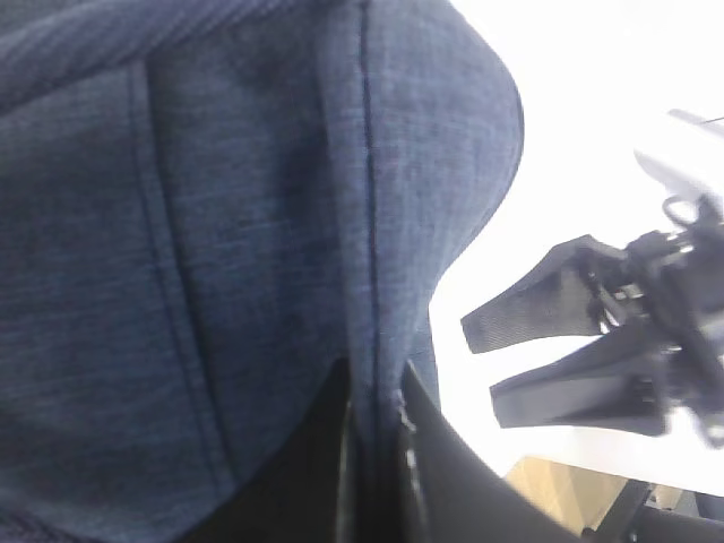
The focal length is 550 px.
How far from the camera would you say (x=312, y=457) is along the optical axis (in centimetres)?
7.9

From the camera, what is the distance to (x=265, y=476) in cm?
7.5

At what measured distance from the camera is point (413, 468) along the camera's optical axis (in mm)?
78

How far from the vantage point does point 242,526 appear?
6.3 centimetres

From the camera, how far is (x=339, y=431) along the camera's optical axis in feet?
0.28

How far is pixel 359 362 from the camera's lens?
0.10 m

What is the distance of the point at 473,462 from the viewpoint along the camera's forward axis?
79 mm

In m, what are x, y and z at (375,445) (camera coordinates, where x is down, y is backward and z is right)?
(0.032, -0.094, 0.002)

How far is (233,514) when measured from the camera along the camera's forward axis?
0.215 ft

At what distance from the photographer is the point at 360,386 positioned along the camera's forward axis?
0.10 metres

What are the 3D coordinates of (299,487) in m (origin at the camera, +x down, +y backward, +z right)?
(0.030, -0.072, -0.008)

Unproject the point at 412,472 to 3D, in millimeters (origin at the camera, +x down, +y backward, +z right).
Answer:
(30, -77, 7)
